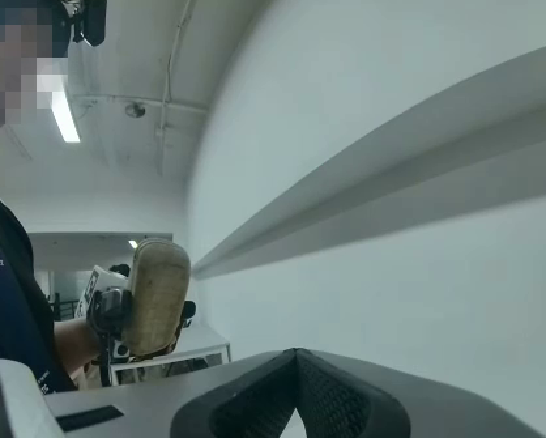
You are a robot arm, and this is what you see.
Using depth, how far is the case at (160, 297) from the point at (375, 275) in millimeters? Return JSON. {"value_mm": 506}
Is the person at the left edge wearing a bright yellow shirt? No, it is dark.
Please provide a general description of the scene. The photo shows an indoor space with a large white wall on the right and a pale ceiling with pipes and a bright light. A person in dark clothing stands at the left edge, near a rounded tan object and some handheld equipment. Dark gripper fingers are visible at the bottom of the view.
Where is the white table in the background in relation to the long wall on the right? Next to the wall.
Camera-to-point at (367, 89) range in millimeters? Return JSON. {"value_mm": 361}
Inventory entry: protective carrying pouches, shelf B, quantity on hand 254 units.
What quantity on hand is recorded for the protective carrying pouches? The recorded quantity on hand is 254 units.
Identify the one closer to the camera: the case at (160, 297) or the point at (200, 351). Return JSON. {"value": "case at (160, 297)"}
